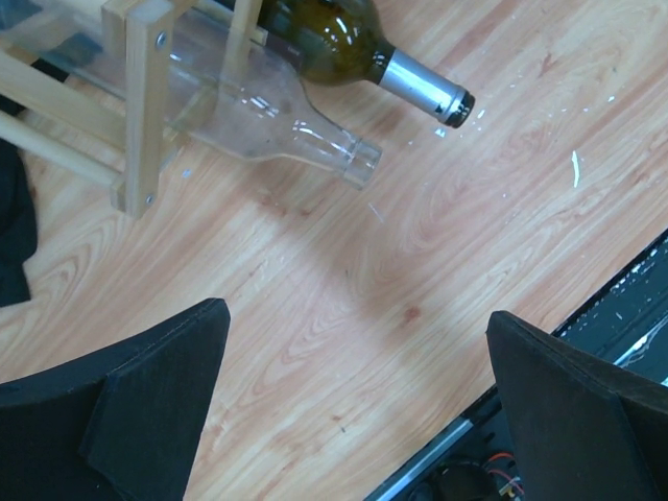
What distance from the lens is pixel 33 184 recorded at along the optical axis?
1.352 ft

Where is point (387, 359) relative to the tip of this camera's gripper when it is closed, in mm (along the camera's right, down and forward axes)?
(46, 88, 296)

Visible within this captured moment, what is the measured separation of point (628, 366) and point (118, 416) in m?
0.508

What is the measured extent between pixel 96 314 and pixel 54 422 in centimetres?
40.8

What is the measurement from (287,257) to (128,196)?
0.641 ft

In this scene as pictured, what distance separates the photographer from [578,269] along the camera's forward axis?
17.07 inches

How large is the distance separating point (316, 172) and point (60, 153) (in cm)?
21.3

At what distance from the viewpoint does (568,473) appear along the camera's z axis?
0.086 meters

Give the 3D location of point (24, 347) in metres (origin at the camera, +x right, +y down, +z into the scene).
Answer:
(-0.291, 0.091, 0.436)

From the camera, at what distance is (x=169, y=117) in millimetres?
261

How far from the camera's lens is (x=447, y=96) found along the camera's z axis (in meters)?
0.317

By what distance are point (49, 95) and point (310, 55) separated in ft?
0.509

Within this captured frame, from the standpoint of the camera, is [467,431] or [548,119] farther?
[467,431]

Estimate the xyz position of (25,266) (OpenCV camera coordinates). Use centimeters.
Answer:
(-28.2, 1.5, 42.4)

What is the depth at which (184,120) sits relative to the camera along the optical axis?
261 mm

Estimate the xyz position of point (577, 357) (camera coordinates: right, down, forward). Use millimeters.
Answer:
(53, 23, 95)

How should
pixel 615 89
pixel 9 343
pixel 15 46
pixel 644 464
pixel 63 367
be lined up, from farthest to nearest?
pixel 9 343 > pixel 615 89 > pixel 15 46 > pixel 63 367 > pixel 644 464

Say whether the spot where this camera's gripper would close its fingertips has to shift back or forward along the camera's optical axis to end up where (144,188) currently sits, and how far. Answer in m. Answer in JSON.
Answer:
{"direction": "forward", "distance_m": 0.097}

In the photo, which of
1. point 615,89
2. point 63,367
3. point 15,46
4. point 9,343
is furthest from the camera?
point 9,343

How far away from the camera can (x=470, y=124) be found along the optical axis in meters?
0.411

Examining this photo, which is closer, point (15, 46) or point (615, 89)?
point (15, 46)

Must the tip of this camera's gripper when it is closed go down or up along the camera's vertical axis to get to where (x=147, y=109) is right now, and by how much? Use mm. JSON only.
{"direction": "up", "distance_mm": 81}

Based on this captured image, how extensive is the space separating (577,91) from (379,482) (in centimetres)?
43.5

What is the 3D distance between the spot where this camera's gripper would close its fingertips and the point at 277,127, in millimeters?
146

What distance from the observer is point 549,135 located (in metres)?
0.413

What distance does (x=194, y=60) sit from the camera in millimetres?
242
